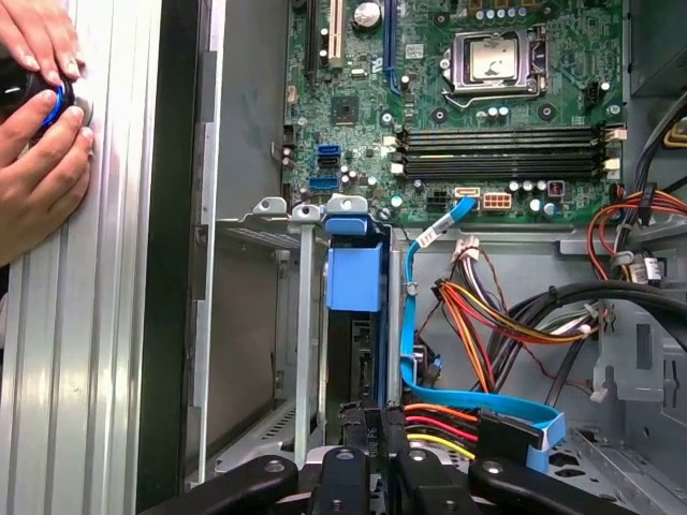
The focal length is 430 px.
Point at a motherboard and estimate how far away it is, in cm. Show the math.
Position in the image: (425, 104)
Edge pixels: (286, 112), (624, 112)
Apparent size = 624 - 286 = 338 px
Physical size ≈ 24.7 cm
Distance = focal length · physical size / apparent size = 430 · 24.7 / 338 = 31.4 cm
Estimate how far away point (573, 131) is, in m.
0.295
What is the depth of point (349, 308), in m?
0.179
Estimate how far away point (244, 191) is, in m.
0.269
